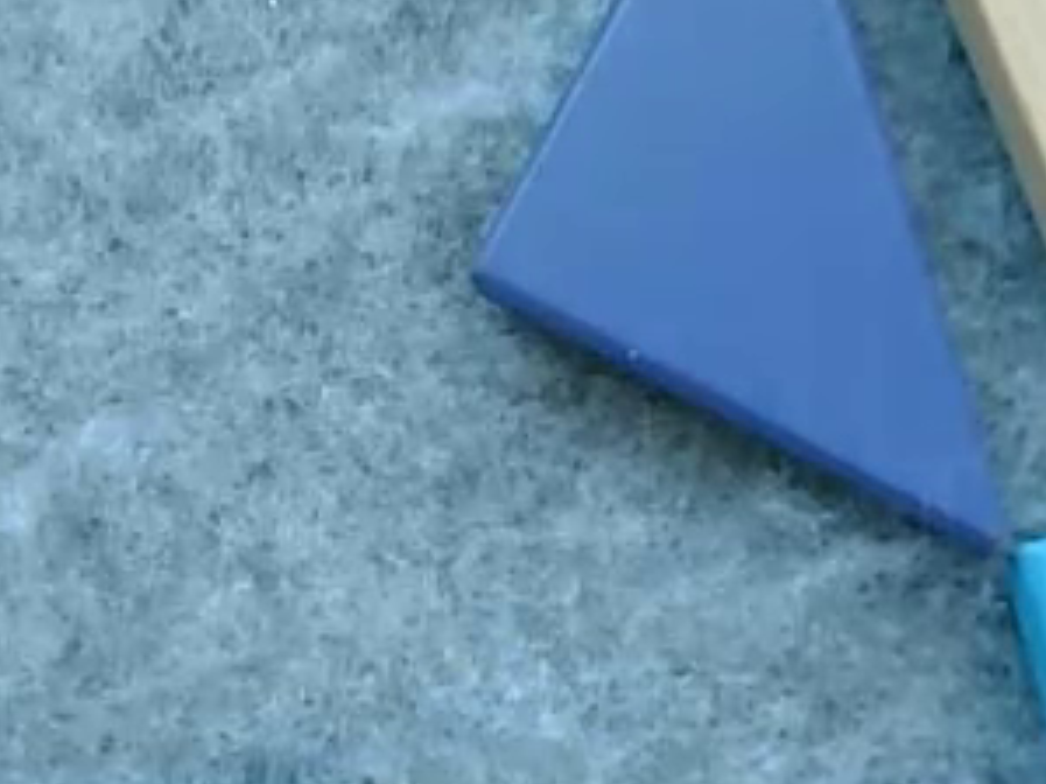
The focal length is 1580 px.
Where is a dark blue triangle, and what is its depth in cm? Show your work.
Position in the image: (701, 225)
Edges: (477, 281), (886, 149)
Size in pixels = sqrt((886 - 477)^2 + (281 - 149)^2) = 430 px
Real size: about 3.3 cm
Depth = focal length * real size / size in pixels = 1580 * 3.3 / 430 = 12.1 cm
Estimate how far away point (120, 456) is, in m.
0.139
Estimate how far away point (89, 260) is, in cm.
14.1
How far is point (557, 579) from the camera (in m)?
0.132
